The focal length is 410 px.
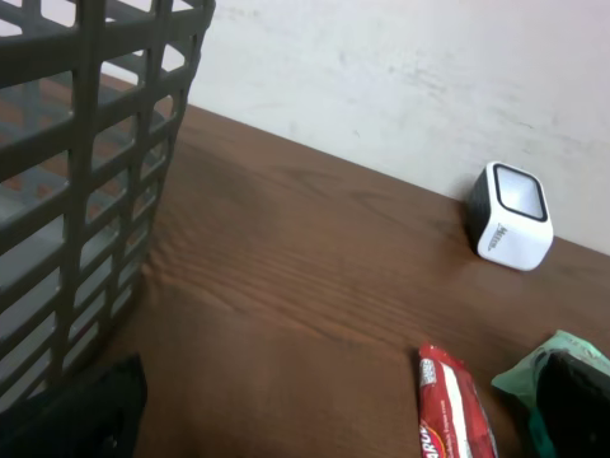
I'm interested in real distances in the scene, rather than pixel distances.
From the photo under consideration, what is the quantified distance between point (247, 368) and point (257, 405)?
0.027 metres

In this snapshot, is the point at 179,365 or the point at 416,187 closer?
the point at 179,365

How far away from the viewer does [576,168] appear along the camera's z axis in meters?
0.557

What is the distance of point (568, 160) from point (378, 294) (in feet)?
1.265

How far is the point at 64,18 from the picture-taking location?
0.564 metres

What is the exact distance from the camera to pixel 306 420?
0.858 ft

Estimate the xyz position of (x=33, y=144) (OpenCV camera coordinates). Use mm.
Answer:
(-67, -21, 107)

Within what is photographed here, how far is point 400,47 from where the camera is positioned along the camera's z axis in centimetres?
51.4

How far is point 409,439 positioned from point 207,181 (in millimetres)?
315

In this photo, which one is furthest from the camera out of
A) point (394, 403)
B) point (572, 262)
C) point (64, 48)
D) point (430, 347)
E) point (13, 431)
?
point (572, 262)

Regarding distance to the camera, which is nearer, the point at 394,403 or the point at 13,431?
the point at 13,431

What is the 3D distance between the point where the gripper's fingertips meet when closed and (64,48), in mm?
100

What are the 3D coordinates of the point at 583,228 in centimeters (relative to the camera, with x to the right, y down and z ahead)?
(43.3, -0.1, 60.3)

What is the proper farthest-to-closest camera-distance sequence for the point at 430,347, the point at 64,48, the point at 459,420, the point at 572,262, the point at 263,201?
the point at 572,262 → the point at 263,201 → the point at 430,347 → the point at 459,420 → the point at 64,48

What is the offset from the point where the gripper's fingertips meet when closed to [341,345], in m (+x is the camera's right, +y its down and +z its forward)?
(0.021, 0.057, 0.225)

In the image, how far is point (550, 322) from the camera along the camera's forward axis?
1.400 feet

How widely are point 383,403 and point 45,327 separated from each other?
21.2cm

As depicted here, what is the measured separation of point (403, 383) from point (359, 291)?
9.4cm

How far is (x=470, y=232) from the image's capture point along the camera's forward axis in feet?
1.746

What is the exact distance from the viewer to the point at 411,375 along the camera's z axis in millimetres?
314

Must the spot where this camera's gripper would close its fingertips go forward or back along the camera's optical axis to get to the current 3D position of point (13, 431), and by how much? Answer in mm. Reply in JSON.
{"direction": "back", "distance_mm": 28}

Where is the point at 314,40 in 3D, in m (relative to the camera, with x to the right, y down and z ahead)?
(0.013, -0.241, 0.527)

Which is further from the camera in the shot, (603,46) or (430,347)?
(603,46)

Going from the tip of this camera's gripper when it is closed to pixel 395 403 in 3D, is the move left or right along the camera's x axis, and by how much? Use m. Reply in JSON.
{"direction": "right", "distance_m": 0.058}

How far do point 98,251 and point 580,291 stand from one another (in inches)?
21.60

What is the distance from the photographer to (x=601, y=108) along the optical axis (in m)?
0.511

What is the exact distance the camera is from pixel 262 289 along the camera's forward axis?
13.56 inches
